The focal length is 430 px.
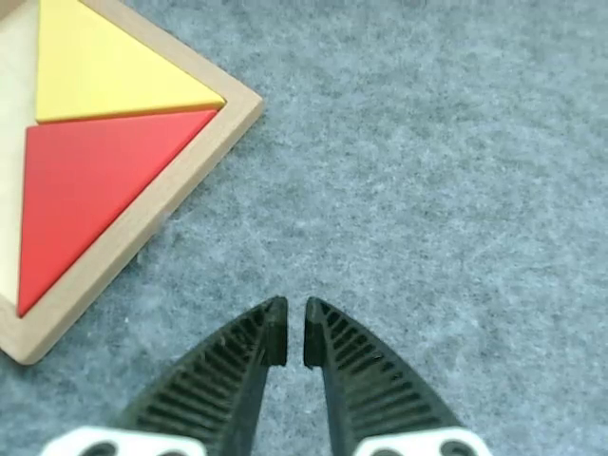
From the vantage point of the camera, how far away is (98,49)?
16.6 centimetres

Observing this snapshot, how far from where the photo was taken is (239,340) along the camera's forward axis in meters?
0.105

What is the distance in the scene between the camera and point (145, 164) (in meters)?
0.153

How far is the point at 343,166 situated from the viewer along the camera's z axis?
16.8cm

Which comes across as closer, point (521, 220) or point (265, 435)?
point (265, 435)

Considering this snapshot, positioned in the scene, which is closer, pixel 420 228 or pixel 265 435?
pixel 265 435

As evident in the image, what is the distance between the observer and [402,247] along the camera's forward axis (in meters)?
0.160

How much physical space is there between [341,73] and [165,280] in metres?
0.109

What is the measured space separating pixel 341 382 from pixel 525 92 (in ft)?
0.505

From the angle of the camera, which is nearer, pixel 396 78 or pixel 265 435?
pixel 265 435

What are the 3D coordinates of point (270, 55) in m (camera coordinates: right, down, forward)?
(-0.019, -0.073, 0.181)

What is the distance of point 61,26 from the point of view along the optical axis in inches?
6.61

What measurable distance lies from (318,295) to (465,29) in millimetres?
136

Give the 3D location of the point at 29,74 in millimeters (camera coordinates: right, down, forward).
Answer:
(-113, -61, 170)

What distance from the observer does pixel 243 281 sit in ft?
0.498

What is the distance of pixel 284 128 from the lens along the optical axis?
17.1cm

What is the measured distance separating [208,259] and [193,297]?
0.047 feet

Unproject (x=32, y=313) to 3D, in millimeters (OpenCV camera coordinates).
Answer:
(-89, 27, 136)

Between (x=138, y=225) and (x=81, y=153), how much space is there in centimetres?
3.4

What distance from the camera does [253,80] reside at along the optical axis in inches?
6.97

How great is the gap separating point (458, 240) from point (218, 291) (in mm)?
90
